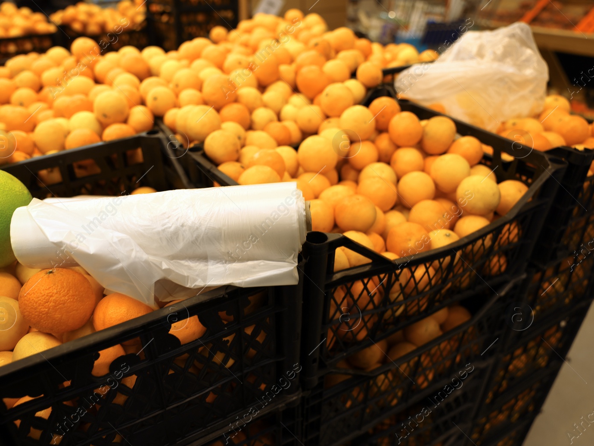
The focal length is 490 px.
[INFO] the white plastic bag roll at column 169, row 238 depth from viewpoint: 19 inches
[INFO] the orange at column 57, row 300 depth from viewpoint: 18 inches
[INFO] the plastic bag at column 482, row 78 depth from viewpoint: 38 inches
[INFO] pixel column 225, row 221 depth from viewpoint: 18 inches
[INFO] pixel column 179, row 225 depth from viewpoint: 18 inches
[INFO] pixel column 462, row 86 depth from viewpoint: 38 inches
